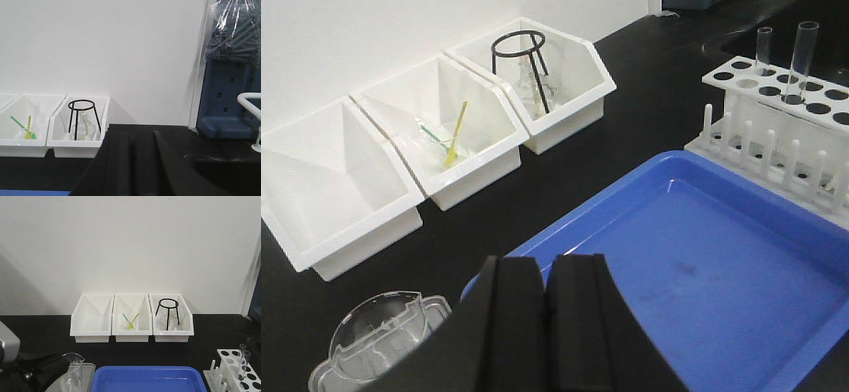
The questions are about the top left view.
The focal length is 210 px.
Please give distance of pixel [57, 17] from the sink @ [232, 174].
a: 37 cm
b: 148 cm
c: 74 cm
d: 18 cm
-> c
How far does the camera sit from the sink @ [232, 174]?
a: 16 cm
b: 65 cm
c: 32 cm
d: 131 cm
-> b
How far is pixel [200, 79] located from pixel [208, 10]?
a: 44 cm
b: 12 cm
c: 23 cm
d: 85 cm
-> c
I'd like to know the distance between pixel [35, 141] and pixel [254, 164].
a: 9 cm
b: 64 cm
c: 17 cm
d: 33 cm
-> b
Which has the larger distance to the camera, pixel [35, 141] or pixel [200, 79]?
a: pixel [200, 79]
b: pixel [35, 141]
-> a
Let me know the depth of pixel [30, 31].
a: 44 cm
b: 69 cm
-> b
